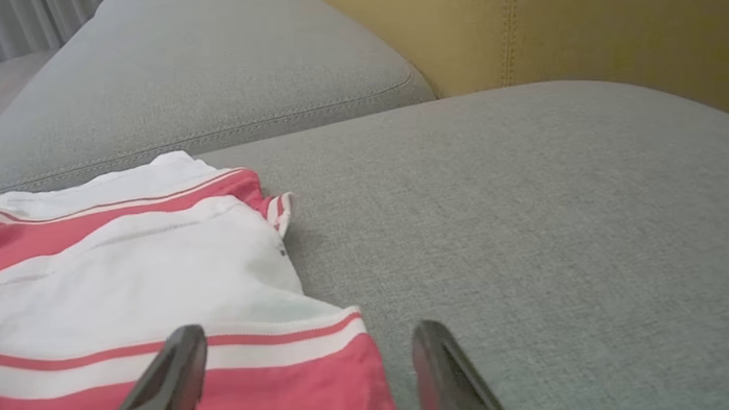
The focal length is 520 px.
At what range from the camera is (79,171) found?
497mm

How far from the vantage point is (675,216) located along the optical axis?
23.4 centimetres

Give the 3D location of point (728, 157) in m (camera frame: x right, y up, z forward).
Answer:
(0.181, 0.022, 0.284)

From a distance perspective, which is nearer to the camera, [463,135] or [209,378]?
[209,378]

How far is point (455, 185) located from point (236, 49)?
495 millimetres

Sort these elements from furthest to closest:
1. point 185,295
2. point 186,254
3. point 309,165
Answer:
point 309,165 > point 186,254 > point 185,295

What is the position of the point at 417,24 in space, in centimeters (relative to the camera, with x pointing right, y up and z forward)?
(6.0, 20.8, 66.4)

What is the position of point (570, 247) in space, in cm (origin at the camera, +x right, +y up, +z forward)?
(8.2, -1.8, 21.7)

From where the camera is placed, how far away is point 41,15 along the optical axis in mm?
3144

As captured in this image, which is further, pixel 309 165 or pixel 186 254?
pixel 309 165

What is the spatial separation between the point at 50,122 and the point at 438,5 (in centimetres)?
43.9

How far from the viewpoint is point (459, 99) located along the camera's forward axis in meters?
0.42

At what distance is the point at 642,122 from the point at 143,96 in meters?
0.48

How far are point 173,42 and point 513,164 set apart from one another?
63.1 centimetres

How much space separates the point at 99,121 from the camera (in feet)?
1.78

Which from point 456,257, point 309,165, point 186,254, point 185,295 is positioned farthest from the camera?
point 309,165

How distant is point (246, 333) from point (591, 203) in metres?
0.17

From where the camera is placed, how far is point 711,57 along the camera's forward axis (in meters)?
0.57

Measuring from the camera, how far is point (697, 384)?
0.16m

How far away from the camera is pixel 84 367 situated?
143 millimetres

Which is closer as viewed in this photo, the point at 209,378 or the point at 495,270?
the point at 209,378

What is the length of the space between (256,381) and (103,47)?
0.85 meters

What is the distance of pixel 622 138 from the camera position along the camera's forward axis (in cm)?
30.9
